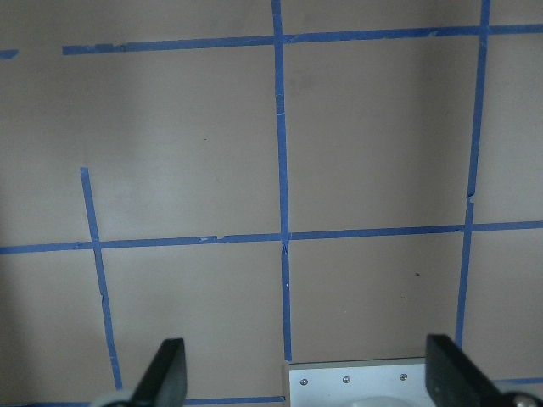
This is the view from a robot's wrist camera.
Query: From this vantage point, how far off is the spot at pixel (237, 57)?
Result: 459 millimeters
Query: For this image, determine the depth of the spot at pixel (405, 369).
Result: 551 millimeters
Query: Tell me the distance between the camera and the spot at pixel (398, 114).
Result: 476 millimeters
Query: How far is the spot at pixel (47, 59) from me, looking through this camera?
Result: 458 millimeters
Query: Range to the spot at pixel (247, 116)?
Result: 476 millimeters
Query: Checking: how far is the spot at pixel (160, 117) from my camera right now?
Result: 475 millimeters
